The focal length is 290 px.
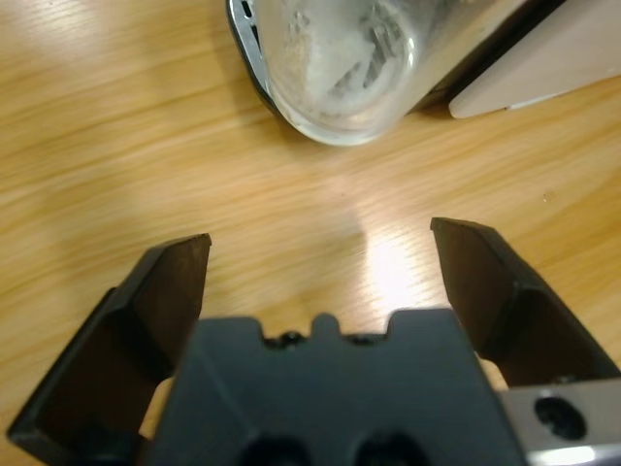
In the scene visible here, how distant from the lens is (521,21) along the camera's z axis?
9.3cm

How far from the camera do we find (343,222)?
0.154m

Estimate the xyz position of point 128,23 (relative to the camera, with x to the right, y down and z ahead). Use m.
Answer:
(-0.091, -0.110, 0.136)

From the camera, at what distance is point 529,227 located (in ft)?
0.561

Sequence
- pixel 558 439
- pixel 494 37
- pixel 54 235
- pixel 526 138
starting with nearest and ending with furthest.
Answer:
pixel 558 439 < pixel 494 37 < pixel 54 235 < pixel 526 138

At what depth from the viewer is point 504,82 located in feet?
0.401

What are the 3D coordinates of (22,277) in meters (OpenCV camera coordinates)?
(-0.137, 0.012, 0.130)

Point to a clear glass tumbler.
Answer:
(339, 68)

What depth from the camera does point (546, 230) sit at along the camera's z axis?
0.567 feet

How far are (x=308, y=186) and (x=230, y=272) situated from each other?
0.059 metres

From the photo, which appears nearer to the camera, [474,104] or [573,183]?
[474,104]

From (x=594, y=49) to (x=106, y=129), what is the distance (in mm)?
217

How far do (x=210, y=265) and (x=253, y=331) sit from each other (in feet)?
0.321

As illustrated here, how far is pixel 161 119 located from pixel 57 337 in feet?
0.374

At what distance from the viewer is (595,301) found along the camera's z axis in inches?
7.03

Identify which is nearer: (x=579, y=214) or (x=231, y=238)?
(x=231, y=238)

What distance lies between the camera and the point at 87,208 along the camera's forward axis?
13.4cm

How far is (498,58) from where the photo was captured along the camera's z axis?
112mm
